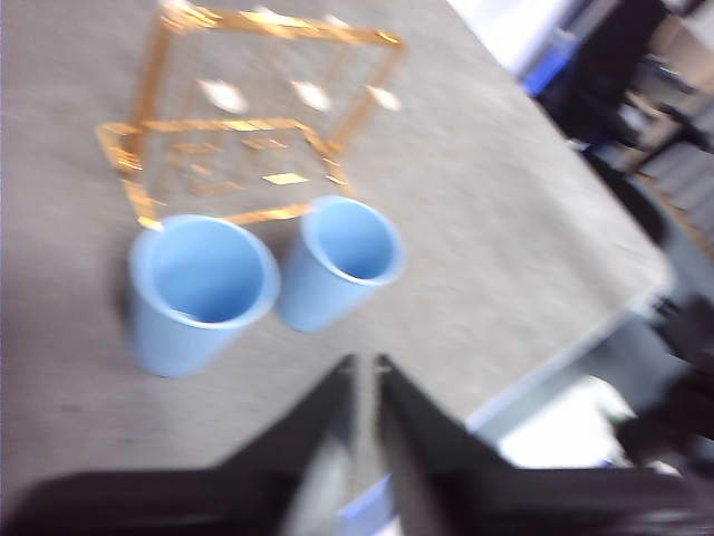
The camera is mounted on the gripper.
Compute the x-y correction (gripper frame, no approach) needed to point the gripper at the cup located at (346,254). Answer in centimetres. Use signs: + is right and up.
[-1.7, -7.5]

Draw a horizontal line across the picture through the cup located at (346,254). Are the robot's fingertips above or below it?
below

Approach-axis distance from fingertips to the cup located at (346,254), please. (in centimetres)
31.6

